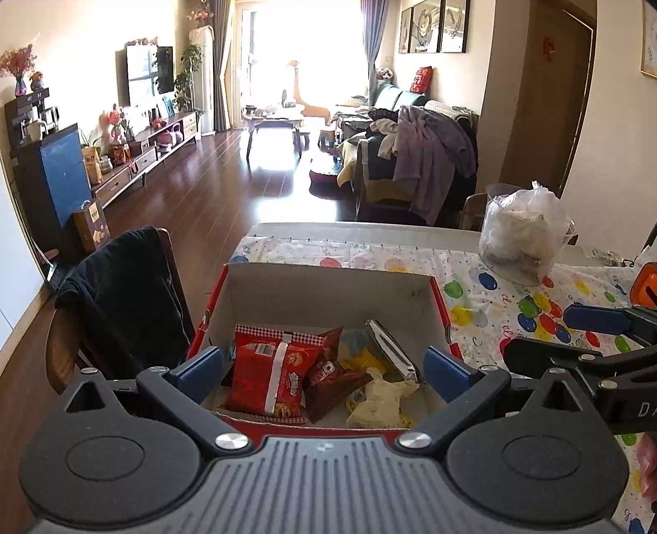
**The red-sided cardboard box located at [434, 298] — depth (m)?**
0.380 m, roughly.

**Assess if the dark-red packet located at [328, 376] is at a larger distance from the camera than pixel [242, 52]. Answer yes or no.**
no

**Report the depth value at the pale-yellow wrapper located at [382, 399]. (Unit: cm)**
Looks like 31.0 cm.

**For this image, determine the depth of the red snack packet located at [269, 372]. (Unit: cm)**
It's 31.3 cm away.

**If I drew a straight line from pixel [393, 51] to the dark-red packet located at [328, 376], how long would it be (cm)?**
I get 486.1 cm.

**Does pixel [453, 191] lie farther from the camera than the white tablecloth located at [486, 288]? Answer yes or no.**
yes

